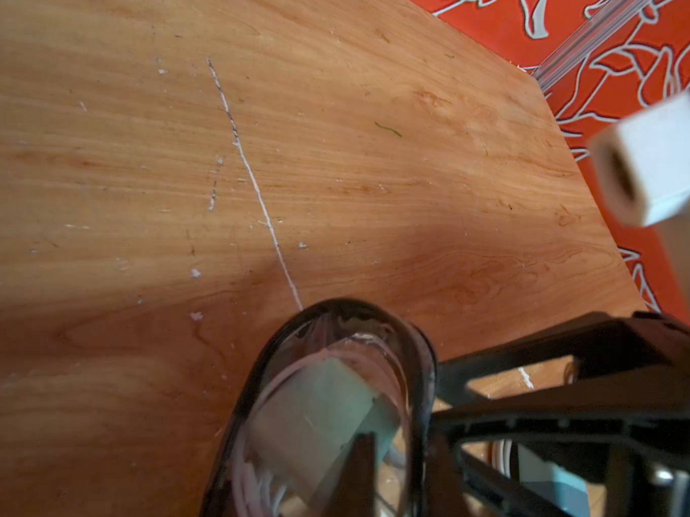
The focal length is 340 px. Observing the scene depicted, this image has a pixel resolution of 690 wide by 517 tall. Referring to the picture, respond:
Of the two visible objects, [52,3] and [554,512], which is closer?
[554,512]

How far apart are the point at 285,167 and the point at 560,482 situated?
0.234 meters

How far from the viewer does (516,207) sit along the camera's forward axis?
350 millimetres

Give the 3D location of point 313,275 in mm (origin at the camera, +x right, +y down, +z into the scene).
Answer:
(-15, 8, 195)

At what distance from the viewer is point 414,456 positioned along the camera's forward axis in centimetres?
9.7

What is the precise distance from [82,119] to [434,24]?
407 mm

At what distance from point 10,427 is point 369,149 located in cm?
22.1

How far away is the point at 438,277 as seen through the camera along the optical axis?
24.4 cm

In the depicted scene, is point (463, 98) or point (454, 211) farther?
point (463, 98)

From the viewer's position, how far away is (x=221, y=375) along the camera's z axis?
154 millimetres

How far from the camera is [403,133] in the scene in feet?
0.961

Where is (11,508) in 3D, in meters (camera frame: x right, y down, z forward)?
(-0.093, 0.067, 0.116)

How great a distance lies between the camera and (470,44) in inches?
18.35

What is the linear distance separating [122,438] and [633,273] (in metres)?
0.706

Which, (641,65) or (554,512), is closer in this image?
(554,512)

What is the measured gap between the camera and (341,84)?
0.898 ft

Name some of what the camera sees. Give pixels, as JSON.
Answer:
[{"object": "clear case", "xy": [280, 384]}]

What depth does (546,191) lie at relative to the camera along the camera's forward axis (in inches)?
16.10
